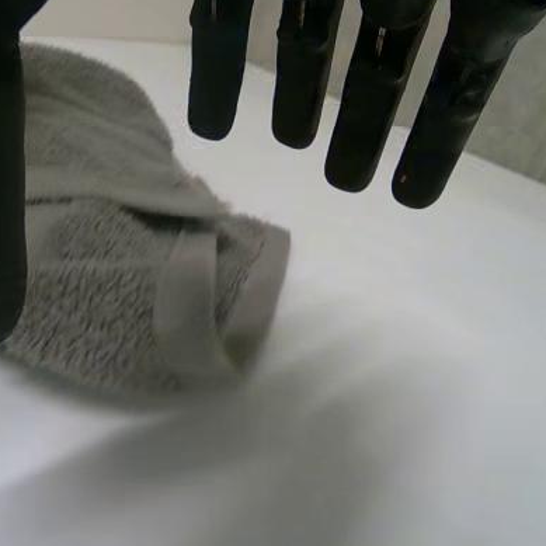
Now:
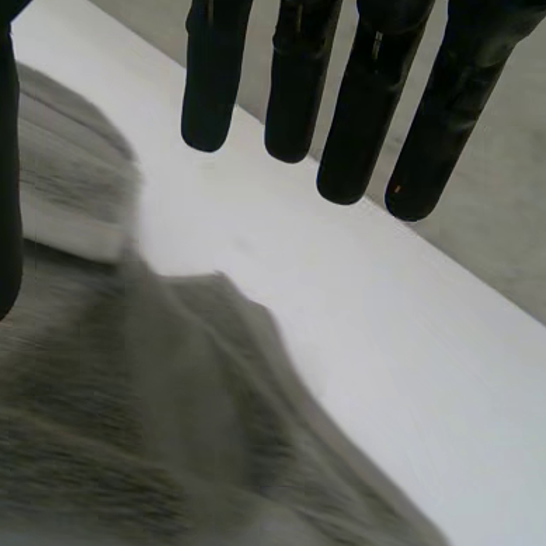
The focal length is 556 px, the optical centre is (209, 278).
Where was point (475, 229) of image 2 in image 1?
out of view
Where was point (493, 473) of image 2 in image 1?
out of view
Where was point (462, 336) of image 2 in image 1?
out of view
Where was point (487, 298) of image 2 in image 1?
out of view
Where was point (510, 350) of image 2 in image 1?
out of view
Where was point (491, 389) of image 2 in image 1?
out of view
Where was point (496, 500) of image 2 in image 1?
out of view
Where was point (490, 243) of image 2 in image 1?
out of view
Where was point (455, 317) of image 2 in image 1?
out of view
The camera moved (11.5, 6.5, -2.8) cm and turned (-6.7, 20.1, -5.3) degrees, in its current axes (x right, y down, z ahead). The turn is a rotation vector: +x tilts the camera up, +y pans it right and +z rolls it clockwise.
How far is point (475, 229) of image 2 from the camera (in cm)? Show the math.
In image 1: out of view, so can't triangulate
Depth ≈ 63.4 cm
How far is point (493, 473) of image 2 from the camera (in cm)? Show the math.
In image 1: out of view, so can't triangulate
Depth ≈ 36.4 cm
